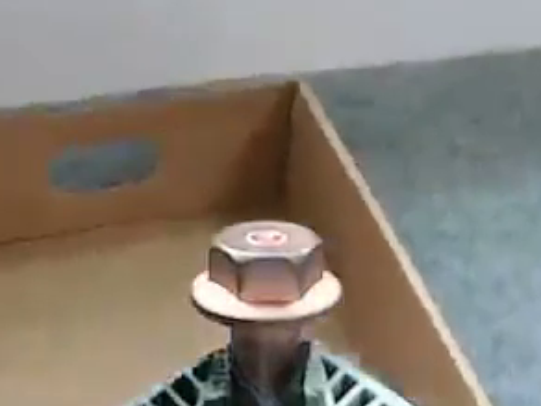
So how far away from us is the surface at 443,71 in this picture? Answer: It's 51.1 centimetres away.
Tell me if the surface at 113,112 is nearer to the camera than 60 centimetres. Answer: Yep
Guess how far the surface at 136,25 is from the lens. Answer: Close to 44.7 centimetres.
Out of the surface at 97,152 and the bolt seen at 265,290, which one is the farther away? Answer: I'd go with the surface at 97,152.
Which is the far one, the surface at 319,219 or the surface at 238,403? Answer: My answer is the surface at 319,219.
Estimate the distance that separates the bolt seen at 265,290 and the surface at 443,71. Answer: Somewhere around 42.0 centimetres.
Depth of the surface at 280,382 from the viewer? Answer: It's about 11.8 centimetres away.
